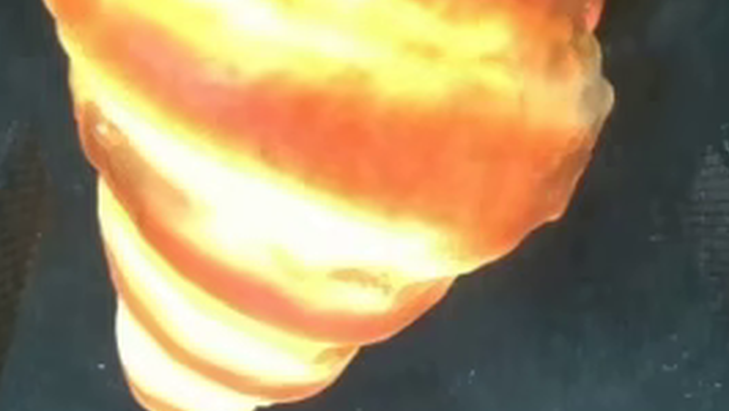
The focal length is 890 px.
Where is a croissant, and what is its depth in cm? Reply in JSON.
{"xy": [346, 34], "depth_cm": 10.6}
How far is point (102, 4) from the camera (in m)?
0.113
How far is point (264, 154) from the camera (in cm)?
10.9
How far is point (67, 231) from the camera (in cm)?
18.0
